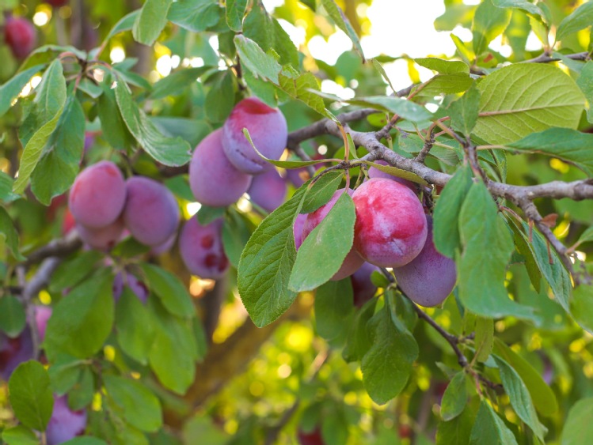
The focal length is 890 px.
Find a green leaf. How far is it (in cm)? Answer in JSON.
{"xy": [271, 264], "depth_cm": 49.7}
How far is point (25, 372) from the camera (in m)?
0.591
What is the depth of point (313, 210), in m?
0.491
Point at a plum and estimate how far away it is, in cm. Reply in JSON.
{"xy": [427, 274], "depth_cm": 49.0}
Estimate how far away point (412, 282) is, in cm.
49.8
